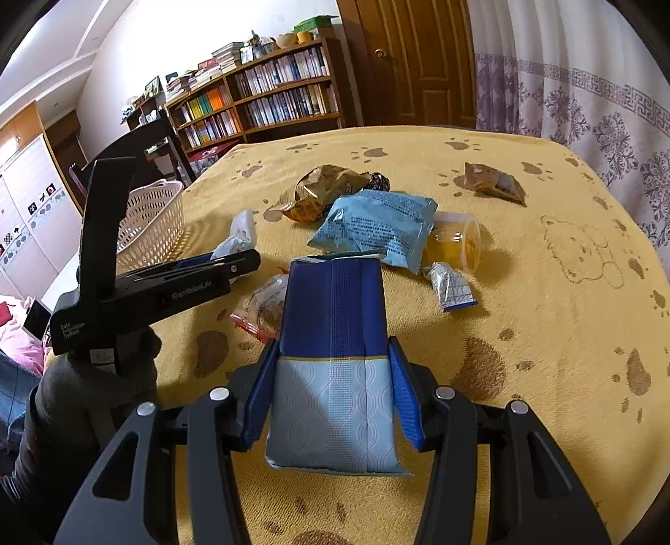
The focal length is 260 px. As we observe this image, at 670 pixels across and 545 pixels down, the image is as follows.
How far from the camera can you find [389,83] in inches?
52.48

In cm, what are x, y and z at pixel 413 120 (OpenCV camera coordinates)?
(52.9, -101.7, 146.7)

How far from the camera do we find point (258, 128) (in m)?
1.666

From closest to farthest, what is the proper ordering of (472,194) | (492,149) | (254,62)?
(472,194)
(492,149)
(254,62)

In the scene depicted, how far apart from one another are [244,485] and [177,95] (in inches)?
100.17

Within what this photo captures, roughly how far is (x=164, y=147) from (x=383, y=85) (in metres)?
2.042

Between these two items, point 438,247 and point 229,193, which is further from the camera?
point 229,193

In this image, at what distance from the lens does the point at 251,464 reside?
12.6cm

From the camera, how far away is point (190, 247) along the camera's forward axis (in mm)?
306

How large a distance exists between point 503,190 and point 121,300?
0.356 m

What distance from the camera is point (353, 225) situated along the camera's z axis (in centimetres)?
20.7

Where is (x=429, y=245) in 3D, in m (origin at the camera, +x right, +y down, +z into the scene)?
(0.079, -0.023, 0.206)

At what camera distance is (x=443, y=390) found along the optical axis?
0.074 m

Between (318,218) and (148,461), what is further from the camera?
(318,218)

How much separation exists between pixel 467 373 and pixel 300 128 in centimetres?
196.4

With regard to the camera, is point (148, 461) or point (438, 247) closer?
point (148, 461)

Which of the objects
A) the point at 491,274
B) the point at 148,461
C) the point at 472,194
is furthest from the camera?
the point at 472,194

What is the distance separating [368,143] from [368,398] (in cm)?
44.1

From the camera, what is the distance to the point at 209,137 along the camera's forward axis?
1892 mm

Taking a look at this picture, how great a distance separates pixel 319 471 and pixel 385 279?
0.159 metres

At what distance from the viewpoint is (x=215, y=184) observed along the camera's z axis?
0.430 meters

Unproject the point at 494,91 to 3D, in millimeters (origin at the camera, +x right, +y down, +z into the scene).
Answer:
(792, -901, 871)

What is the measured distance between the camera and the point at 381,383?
9.7 centimetres
